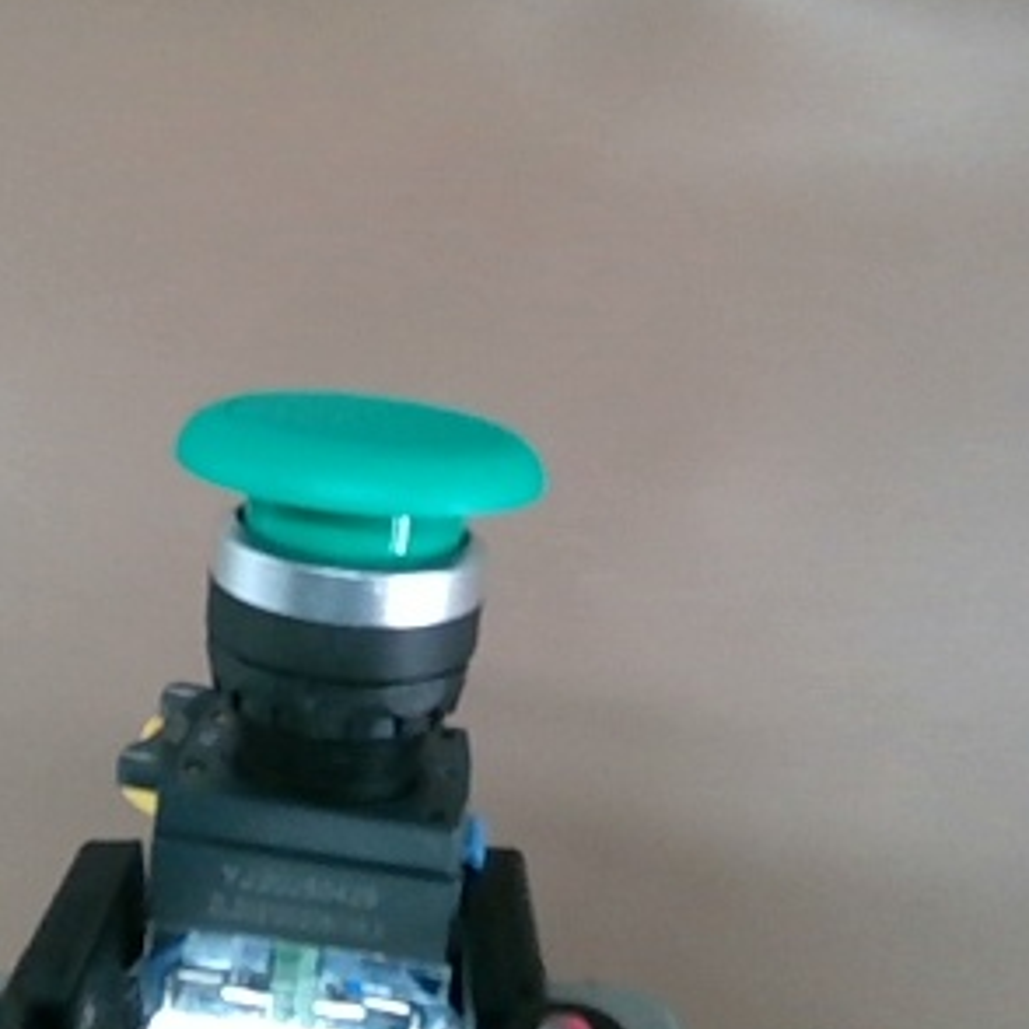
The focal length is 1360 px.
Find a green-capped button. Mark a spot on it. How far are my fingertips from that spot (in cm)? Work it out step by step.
Where the fingertips would meet: at (308, 929), depth: about 16.4 cm
Green-capped button: at (355, 481), depth: about 13.9 cm
Forward = object depth - fingertip depth = 13.9 - 16.4 = -2.5 cm
Right of the fingertips: about 0.6 cm
Down from the fingertips: about -5.5 cm
Straight-line distance = sqrt(forward^2 + right^2 + down^2) = sqrt((-2.5)^2 + 0.6^2 + (-5.5)^2) = 6.1 cm
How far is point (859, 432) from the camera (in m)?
0.423
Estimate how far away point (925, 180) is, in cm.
42.9
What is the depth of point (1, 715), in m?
0.499
